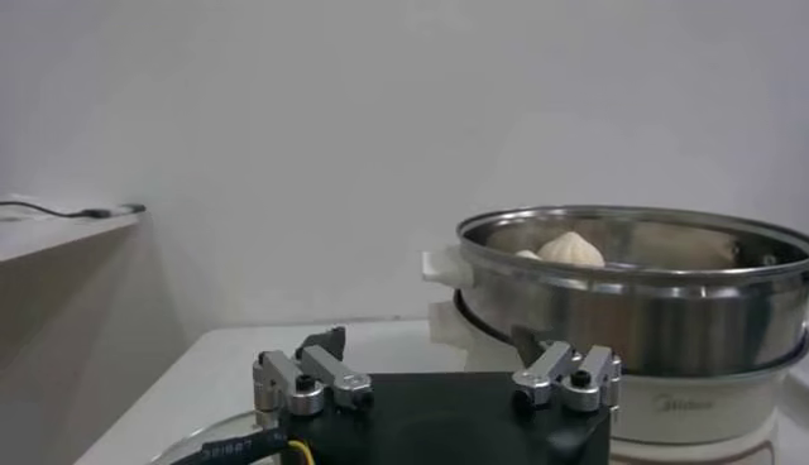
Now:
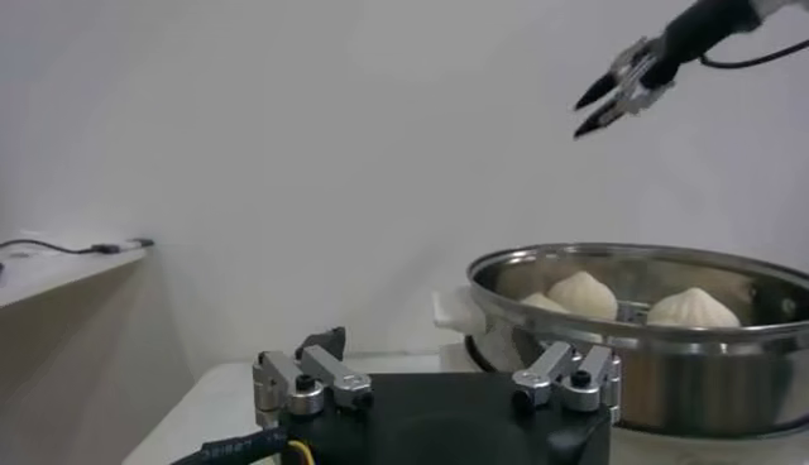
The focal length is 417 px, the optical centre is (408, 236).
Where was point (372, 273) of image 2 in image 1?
[364, 239]
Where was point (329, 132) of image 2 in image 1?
[320, 96]
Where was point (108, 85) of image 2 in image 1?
[91, 45]
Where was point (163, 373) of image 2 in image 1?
[157, 339]
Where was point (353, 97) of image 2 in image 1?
[344, 60]
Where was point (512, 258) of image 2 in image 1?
[501, 220]
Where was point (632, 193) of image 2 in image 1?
[624, 161]
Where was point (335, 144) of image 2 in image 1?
[327, 109]
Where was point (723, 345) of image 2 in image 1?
[703, 288]
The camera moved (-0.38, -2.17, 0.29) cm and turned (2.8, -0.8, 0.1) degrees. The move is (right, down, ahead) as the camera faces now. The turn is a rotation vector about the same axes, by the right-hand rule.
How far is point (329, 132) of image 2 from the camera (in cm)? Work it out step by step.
In image 1: (320, 96)
Lens distortion: small
Without the rotation = (320, 96) rotated by (-2.8, 0.8, -0.1) degrees = (327, 119)
Shift in y = 119 - 132 = -13 px
Pixels from centre = 119 - 236 = -117 px
Depth = (focal length * move down - pixels from centre * move ahead) / shift = (417 * (-2.17) - (-117) * 0.29) / (-13) = (-904.89 - (-33.93)) / (-13) = -870.96 / (-13) = 67.0 cm
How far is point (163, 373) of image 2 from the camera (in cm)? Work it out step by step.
In image 1: (157, 339)
Lens distortion: small
Without the rotation = (157, 339) rotated by (-2.8, 0.8, -0.1) degrees = (162, 360)
Shift in y = 360 - 373 = -13 px
Pixels from centre = 360 - 236 = 124 px
Depth = (focal length * move down - pixels from centre * move ahead) / shift = (417 * (-2.17) - 124 * 0.29) / (-13) = (-904.89 - 35.96) / (-13) = -940.85 / (-13) = 72.4 cm
